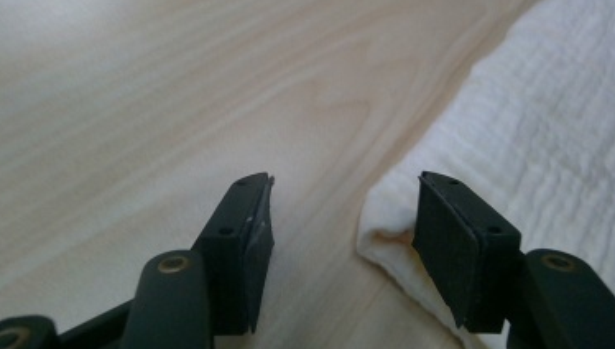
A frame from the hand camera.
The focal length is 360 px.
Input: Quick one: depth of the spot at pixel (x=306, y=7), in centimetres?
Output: Depth: 16.5 centimetres.
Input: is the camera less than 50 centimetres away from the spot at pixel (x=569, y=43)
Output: yes
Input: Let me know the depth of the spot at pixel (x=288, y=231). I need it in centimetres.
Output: About 11.4 centimetres.
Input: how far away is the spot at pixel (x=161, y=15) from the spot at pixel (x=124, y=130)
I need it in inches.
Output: roughly 2.2 inches
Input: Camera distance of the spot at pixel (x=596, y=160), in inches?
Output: Roughly 6.0 inches.
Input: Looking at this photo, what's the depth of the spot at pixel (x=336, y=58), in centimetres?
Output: Maybe 15.5 centimetres.
